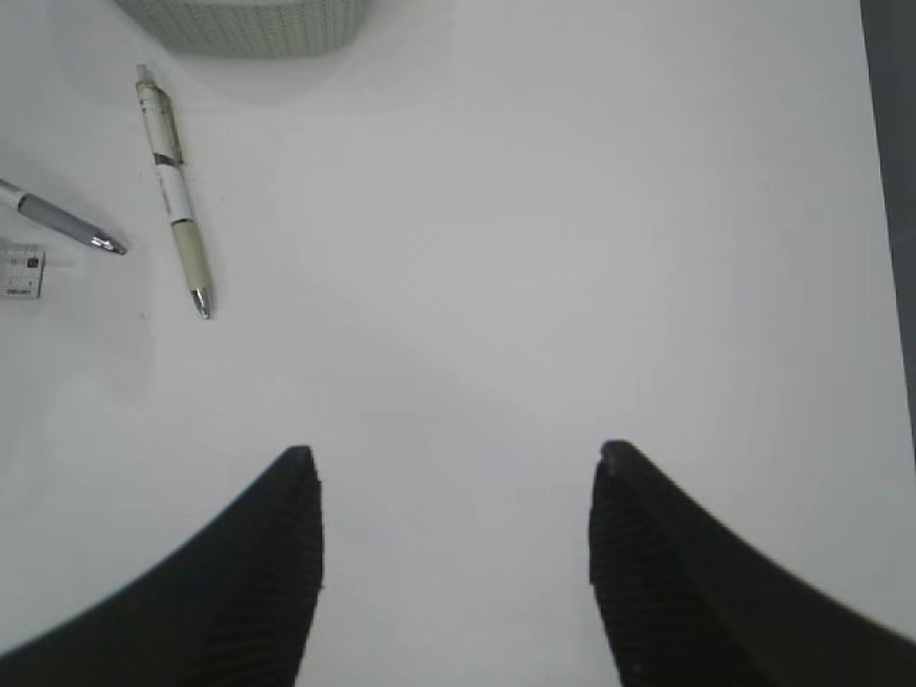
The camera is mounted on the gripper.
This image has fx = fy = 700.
Could you estimate how far the white pen at [153, 99] is from the fingertips of the gripper in mm? Leave out the unit.
356
